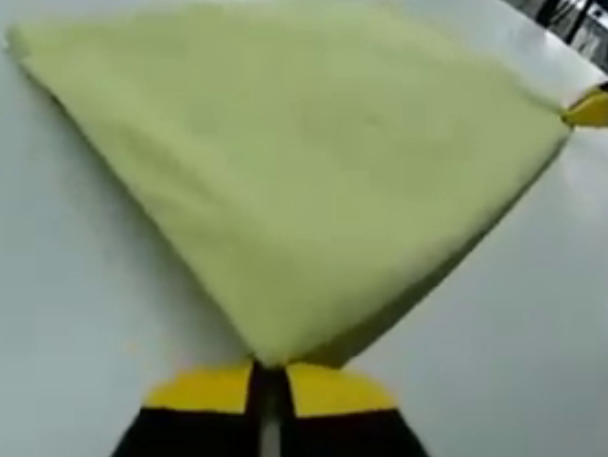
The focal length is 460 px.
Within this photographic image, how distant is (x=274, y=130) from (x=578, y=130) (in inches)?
13.70

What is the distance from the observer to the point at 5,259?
13.0 centimetres

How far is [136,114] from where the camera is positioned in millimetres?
181

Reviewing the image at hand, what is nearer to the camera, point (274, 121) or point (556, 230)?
point (274, 121)

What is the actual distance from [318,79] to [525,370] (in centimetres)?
18.7

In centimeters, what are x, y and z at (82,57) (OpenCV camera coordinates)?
(-11.3, -8.5, 20.5)

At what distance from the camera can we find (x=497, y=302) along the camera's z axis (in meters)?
0.19

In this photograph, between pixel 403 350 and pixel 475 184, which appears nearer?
pixel 403 350

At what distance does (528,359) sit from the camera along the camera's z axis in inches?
6.99

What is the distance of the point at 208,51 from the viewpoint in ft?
0.79

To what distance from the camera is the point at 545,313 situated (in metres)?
0.20

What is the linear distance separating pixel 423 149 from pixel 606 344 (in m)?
0.15

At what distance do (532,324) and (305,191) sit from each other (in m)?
0.12

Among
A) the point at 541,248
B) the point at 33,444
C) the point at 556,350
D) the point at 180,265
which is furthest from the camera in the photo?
the point at 541,248

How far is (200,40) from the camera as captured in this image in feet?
0.81

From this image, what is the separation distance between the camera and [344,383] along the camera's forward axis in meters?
0.11

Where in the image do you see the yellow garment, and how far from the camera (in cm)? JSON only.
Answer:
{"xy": [300, 149], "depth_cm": 20.4}

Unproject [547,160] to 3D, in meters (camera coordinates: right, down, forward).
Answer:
(0.183, -0.045, 0.309)
